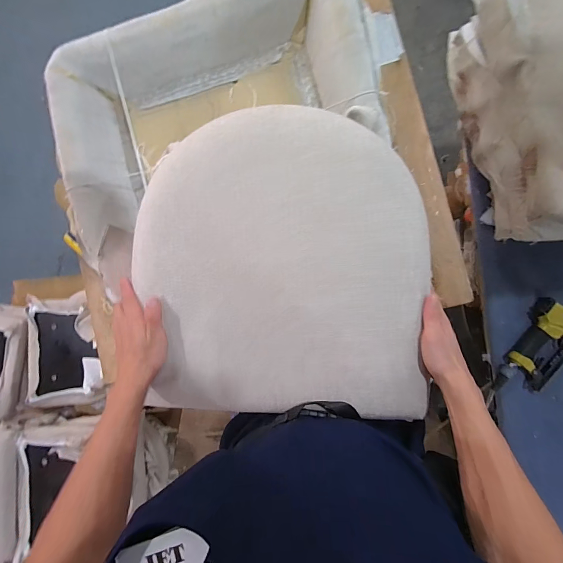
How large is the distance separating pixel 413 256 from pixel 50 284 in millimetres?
1964

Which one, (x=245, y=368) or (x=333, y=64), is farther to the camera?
(x=333, y=64)

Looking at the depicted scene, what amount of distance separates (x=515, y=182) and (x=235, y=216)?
1.978 ft

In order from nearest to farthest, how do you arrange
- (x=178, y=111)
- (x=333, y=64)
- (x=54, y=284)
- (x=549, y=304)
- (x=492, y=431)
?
(x=492, y=431) < (x=333, y=64) < (x=178, y=111) < (x=549, y=304) < (x=54, y=284)

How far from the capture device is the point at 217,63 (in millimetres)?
595

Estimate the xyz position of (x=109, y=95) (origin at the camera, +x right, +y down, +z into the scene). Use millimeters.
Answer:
(-343, -374, 622)

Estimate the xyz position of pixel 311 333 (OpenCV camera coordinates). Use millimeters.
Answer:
(43, 73, 437)

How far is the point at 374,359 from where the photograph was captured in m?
0.426

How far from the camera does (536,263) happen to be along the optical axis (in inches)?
28.19

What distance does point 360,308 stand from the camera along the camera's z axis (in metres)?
0.425

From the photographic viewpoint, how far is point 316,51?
1.836ft

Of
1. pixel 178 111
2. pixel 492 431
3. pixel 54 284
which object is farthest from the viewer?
pixel 54 284

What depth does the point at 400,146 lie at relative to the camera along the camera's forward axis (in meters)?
0.562

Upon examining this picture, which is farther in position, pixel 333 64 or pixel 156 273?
pixel 333 64

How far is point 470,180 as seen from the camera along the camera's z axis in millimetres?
824

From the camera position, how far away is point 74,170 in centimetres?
55.8

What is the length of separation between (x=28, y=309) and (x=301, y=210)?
4.749 ft

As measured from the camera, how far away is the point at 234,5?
534 millimetres

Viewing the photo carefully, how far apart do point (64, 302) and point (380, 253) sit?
1.422 m

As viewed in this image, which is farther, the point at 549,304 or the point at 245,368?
the point at 549,304

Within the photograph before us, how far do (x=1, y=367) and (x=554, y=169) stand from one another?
6.683 feet

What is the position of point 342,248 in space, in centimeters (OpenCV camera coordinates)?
(8.3, -4.5, 42.4)

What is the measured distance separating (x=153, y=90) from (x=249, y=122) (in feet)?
1.040
